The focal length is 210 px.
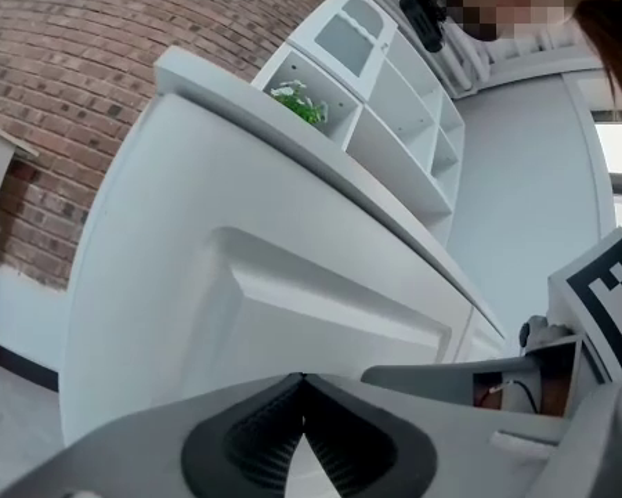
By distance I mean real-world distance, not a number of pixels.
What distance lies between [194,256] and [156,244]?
2.7 centimetres

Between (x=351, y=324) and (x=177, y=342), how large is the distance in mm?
111

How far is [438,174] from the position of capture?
105.6 cm

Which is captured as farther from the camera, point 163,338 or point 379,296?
point 379,296

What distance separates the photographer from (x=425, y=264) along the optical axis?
178mm

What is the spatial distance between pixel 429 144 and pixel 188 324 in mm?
1082

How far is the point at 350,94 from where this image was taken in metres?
0.574

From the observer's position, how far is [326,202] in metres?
0.136

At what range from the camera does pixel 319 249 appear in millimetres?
132

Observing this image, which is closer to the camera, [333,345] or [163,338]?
[163,338]

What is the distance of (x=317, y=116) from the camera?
569 millimetres

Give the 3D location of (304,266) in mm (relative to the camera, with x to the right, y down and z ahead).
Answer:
(-4, 11, 130)

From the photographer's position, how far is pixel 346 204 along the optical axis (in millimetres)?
142

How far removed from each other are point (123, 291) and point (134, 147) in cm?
6.1

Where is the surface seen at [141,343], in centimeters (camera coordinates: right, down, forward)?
(-7.6, 4.0, 7.1)

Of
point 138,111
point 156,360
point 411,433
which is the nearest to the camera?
point 411,433

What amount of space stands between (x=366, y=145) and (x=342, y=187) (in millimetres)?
774

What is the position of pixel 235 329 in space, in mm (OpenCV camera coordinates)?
(-43, 46, 110)

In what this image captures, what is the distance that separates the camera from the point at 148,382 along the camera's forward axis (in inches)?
2.80

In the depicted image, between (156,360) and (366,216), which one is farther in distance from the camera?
(366,216)

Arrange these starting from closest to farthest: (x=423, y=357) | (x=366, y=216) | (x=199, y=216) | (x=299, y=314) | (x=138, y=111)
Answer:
(x=199, y=216), (x=299, y=314), (x=366, y=216), (x=423, y=357), (x=138, y=111)

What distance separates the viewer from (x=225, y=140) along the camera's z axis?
0.295 ft

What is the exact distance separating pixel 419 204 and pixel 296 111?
77.7 centimetres
